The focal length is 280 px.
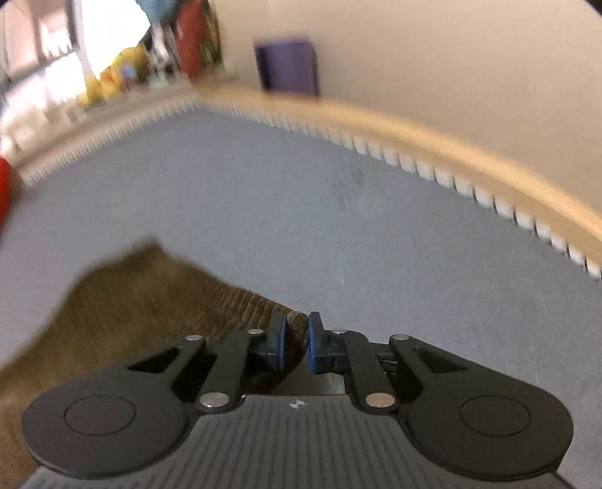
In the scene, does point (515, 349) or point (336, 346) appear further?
point (515, 349)

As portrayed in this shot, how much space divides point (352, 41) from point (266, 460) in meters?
0.991

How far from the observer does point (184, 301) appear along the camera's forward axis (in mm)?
189

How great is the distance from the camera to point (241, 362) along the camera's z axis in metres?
0.075

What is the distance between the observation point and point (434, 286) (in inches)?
8.58

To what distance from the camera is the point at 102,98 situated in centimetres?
84.8

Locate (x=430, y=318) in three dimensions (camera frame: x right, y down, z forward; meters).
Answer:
(0.101, 0.050, 0.196)

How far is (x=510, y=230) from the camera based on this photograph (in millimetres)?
260

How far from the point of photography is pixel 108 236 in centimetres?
33.1

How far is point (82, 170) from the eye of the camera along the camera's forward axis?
0.627 meters

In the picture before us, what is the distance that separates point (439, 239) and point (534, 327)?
0.132 m

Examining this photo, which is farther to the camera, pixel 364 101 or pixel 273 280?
pixel 364 101

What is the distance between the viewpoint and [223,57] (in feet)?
3.085

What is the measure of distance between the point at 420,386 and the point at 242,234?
260mm

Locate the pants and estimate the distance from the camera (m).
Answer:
(158, 301), 0.189 m

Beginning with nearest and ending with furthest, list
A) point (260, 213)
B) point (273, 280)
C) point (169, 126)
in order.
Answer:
point (273, 280) < point (260, 213) < point (169, 126)

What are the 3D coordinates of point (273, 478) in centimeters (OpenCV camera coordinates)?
(-0.4, 3.8, 3.6)

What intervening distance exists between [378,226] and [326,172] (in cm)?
14.6
